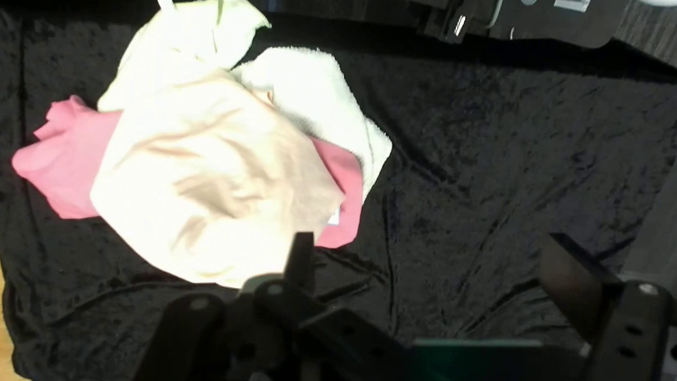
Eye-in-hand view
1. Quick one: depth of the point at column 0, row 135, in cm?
Roughly 50.4 centimetres
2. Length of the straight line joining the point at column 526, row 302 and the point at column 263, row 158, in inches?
Roughly 19.4 inches
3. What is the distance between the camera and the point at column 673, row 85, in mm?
Roughly 515 millimetres
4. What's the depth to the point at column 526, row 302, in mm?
Roughly 664 millimetres
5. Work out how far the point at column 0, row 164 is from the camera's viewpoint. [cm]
Roughly 52.0 centimetres
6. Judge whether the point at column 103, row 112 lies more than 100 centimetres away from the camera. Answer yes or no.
No
